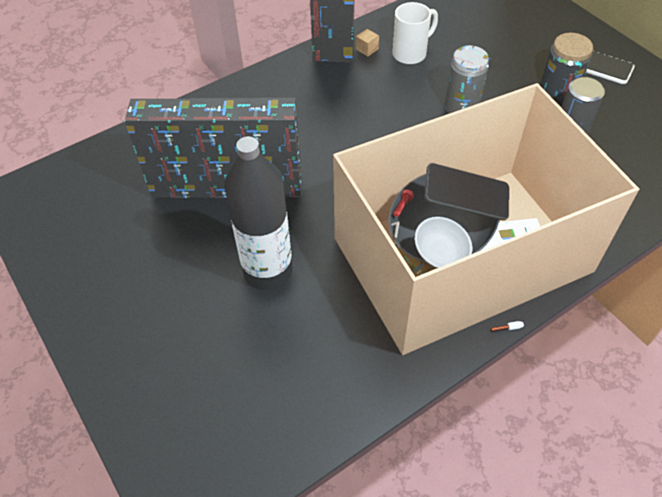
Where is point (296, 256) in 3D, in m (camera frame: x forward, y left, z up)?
(1.211, 0.062, -0.014)

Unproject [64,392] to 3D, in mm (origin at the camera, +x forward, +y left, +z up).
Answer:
(1964, 775, -417)

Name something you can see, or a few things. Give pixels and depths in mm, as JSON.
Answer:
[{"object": "phone", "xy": [467, 191], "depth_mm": 1049}, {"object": "plug", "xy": [508, 326], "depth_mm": 1112}]

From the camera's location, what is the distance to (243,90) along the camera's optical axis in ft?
4.825

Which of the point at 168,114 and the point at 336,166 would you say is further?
the point at 168,114

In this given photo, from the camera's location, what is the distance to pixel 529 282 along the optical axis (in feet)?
3.587

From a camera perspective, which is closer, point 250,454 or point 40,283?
point 250,454

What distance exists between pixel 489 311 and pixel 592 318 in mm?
1113

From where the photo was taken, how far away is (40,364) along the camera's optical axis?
2018 mm

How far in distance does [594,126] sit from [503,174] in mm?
248

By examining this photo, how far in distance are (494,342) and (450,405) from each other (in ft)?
2.857

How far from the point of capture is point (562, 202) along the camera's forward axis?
1.192 meters

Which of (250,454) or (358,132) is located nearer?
(250,454)

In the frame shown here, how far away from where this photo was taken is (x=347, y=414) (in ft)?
3.402

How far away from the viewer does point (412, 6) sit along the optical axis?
4.849 feet

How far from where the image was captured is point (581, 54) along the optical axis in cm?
134.6

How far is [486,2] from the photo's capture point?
1.644 meters

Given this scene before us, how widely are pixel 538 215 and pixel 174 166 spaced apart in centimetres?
67.4
